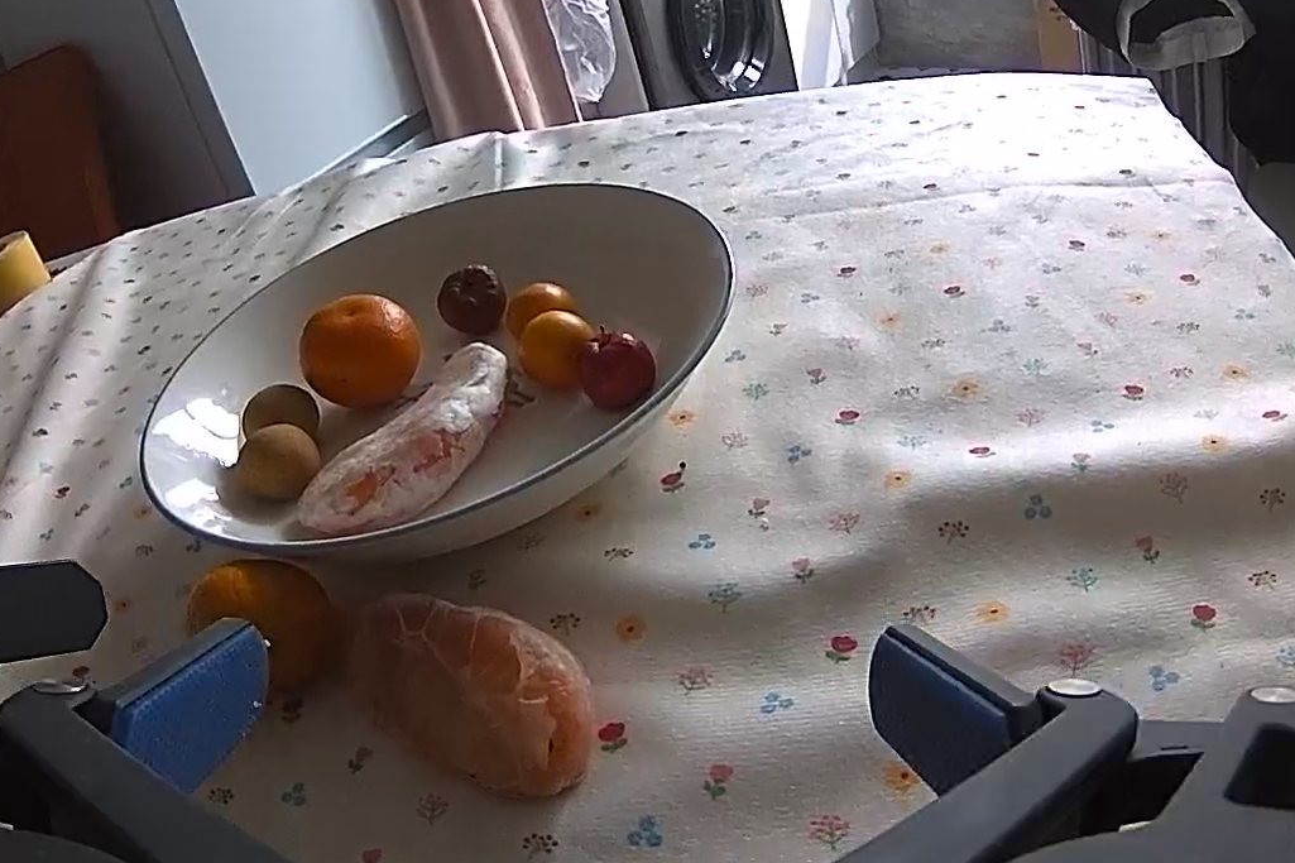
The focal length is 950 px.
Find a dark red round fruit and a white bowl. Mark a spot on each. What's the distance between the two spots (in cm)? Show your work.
Dark red round fruit: at (617, 370), depth ≈ 29.4 cm
White bowl: at (646, 262), depth ≈ 33.6 cm
Gap across the image ≈ 4.3 cm
Depth gap = 33.6 − 29.4 = 4.2 cm
Straight-line distance = √(gap across the image² + depth gap²) = √(4.3² + 4.2²) = 6.0 cm
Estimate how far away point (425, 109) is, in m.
1.33
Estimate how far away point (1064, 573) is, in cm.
20.5
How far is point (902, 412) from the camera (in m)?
0.27
